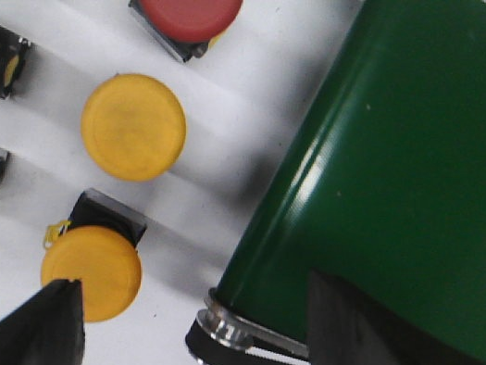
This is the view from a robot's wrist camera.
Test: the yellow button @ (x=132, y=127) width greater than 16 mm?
Yes

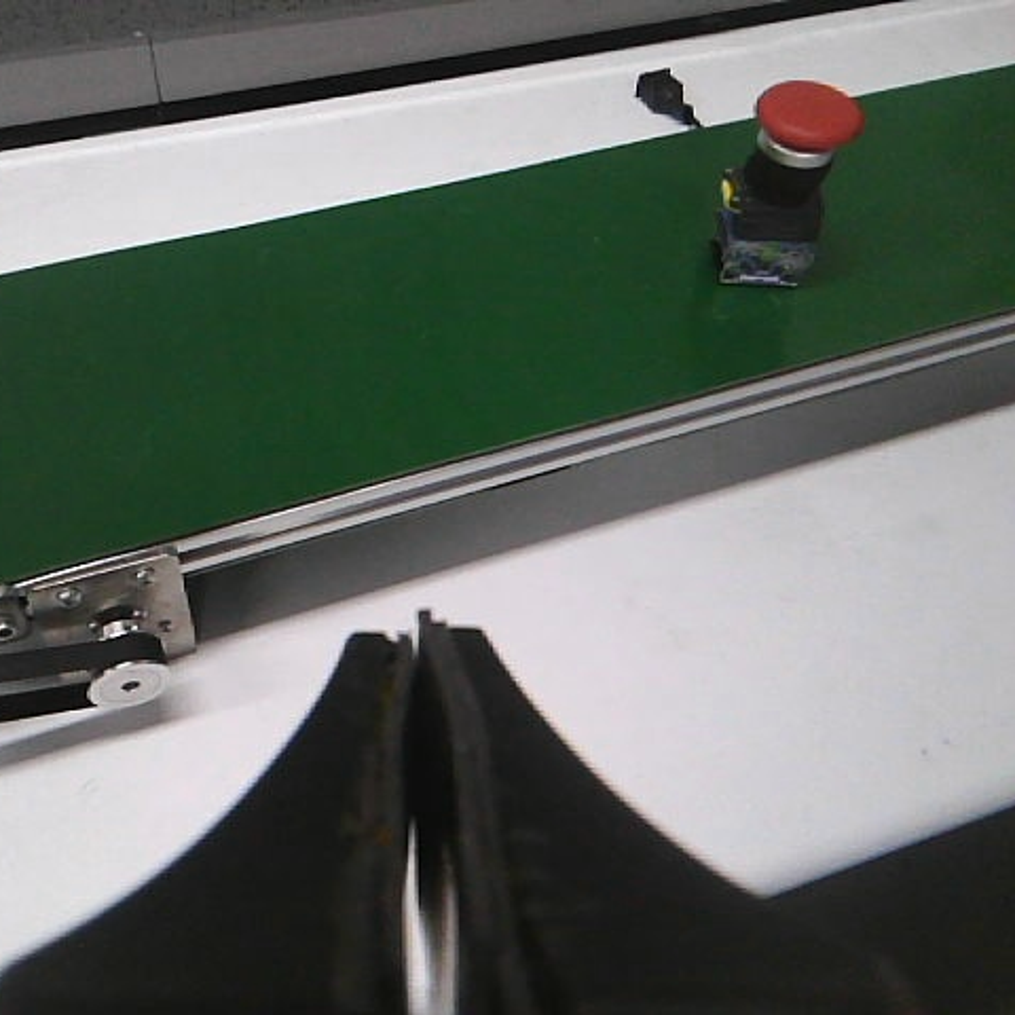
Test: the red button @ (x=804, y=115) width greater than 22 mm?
Yes

